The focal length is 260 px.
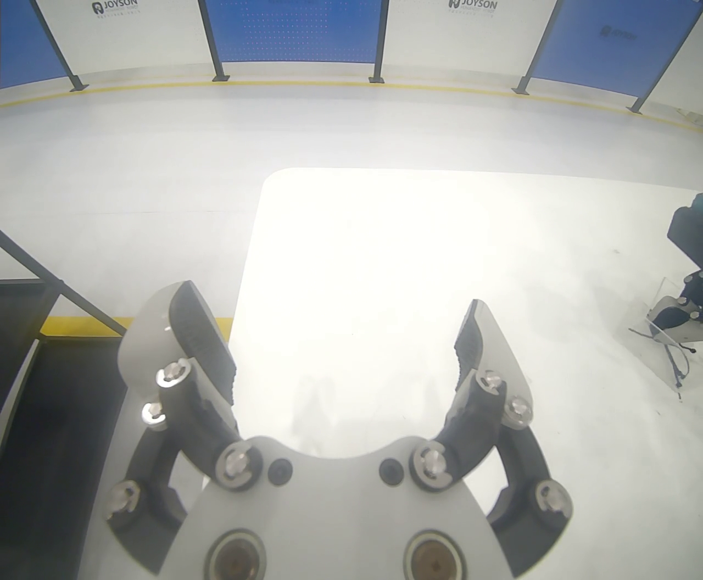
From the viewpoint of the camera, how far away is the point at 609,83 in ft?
7.37

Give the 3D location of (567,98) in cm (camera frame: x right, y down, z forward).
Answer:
(230.6, -196.4, 245.1)

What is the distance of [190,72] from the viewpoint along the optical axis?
89.34 inches

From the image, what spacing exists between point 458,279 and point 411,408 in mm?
166

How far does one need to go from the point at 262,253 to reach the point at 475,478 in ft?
1.04

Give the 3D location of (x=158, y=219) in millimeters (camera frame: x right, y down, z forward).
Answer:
(-939, -363, 1309)

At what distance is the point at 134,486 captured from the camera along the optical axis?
0.205ft

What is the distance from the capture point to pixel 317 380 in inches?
9.71

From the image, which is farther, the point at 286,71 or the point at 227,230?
the point at 286,71

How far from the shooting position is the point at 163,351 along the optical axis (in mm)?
79

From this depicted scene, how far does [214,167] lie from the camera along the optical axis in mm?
1556

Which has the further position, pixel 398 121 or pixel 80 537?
pixel 398 121

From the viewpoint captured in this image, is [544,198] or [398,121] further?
[398,121]

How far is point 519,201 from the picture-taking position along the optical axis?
40.3 cm

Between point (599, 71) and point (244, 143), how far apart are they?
3.32m

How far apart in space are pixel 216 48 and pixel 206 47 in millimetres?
87

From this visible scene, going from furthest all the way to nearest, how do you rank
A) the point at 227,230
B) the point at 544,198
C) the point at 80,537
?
the point at 227,230 → the point at 80,537 → the point at 544,198

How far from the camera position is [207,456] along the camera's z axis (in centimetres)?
6.3

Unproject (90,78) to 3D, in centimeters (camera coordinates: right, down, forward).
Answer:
(-236.6, -199.2, 219.4)

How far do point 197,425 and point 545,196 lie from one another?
1.774ft

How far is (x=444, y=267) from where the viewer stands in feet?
1.07

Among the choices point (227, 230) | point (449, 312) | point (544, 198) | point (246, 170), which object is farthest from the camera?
point (246, 170)

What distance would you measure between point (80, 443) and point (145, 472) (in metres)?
1.05
